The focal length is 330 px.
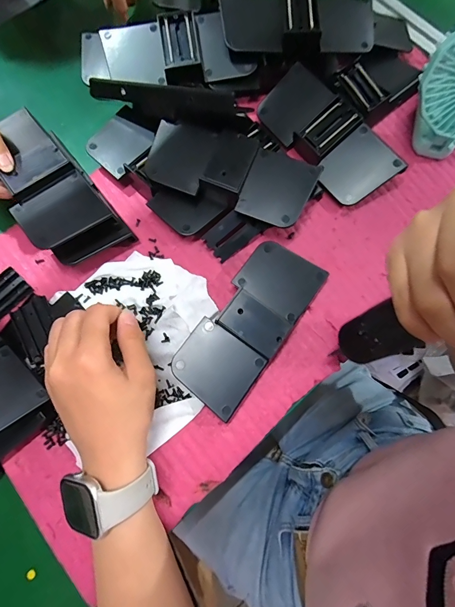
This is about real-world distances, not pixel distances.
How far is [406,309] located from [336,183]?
0.22 metres

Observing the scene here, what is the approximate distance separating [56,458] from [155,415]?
0.309ft

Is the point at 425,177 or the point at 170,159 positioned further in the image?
the point at 425,177

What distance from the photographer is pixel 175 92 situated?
1.015 feet

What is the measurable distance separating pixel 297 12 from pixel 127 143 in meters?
0.22

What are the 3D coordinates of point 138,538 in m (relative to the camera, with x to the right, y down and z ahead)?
(-0.064, 0.168, 0.237)

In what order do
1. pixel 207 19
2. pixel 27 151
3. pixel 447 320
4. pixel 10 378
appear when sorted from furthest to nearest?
1. pixel 207 19
2. pixel 27 151
3. pixel 10 378
4. pixel 447 320

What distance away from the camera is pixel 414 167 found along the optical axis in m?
0.37

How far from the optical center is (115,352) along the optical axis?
255mm

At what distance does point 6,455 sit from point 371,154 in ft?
1.47

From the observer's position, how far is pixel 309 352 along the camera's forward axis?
317 mm

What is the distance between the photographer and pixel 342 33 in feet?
1.20

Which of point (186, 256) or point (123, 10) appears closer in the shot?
point (186, 256)

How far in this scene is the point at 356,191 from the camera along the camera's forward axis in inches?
13.44

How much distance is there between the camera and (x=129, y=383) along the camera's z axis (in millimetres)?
238

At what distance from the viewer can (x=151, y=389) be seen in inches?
9.89

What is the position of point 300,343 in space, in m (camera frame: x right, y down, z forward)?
(0.070, 0.039, 0.319)

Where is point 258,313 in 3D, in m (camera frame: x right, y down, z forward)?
(0.028, 0.009, 0.296)

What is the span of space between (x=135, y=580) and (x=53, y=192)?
317mm

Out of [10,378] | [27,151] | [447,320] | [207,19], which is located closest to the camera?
[447,320]

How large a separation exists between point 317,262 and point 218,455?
0.21 m

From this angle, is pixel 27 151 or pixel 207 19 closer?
pixel 27 151

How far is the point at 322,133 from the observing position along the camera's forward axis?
0.35m
